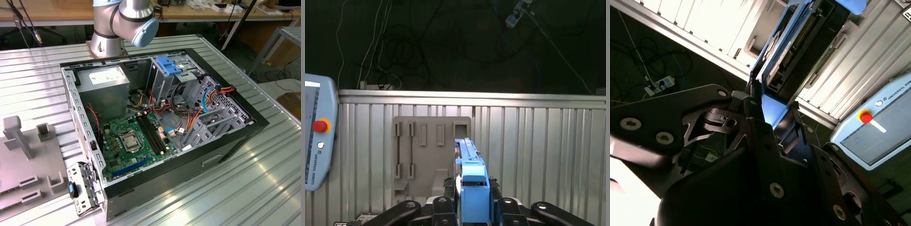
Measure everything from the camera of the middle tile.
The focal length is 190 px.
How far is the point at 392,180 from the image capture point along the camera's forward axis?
1.660 ft

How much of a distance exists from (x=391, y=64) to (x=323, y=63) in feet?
1.66

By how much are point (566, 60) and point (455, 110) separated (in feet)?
3.95

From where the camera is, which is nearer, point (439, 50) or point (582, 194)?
point (582, 194)

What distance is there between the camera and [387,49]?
131.5 cm

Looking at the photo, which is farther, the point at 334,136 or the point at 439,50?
the point at 439,50

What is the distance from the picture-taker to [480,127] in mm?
503

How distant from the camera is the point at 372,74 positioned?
52.10 inches

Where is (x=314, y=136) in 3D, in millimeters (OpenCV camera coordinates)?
(-353, 53, 463)

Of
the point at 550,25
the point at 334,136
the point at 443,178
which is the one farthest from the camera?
the point at 550,25

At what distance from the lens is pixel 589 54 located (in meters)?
1.32

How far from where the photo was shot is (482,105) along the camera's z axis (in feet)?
1.64

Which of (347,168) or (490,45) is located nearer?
(347,168)

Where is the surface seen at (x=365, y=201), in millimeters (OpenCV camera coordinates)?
(-248, 237, 508)

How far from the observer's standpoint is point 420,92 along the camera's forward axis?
0.50 meters

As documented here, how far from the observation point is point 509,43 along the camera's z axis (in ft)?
4.29

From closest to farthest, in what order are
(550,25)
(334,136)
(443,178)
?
(443,178)
(334,136)
(550,25)

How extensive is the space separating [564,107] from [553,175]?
188 millimetres

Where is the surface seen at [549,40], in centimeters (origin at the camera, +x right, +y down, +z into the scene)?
(67.1, -53.3, 130.9)

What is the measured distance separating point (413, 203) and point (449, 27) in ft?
4.47

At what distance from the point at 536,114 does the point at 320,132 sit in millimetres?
555

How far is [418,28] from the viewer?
130.1cm

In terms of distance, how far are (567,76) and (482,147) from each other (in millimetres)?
1160
